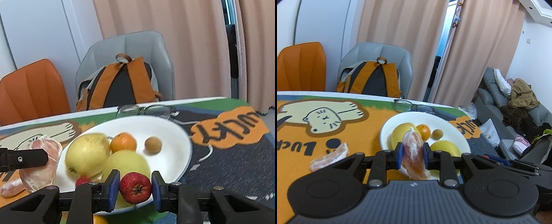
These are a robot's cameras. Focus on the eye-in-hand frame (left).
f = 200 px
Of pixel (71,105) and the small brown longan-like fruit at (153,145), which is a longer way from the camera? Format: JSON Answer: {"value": "pixel (71,105)"}
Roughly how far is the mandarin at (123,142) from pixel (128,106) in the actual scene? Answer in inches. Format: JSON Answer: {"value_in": 7.2}
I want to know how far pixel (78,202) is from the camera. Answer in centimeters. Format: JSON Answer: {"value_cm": 7.4}
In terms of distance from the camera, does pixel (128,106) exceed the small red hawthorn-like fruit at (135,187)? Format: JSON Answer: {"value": true}
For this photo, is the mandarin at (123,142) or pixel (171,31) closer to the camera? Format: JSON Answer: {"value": "mandarin at (123,142)"}
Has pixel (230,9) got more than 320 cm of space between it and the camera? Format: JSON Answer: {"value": false}
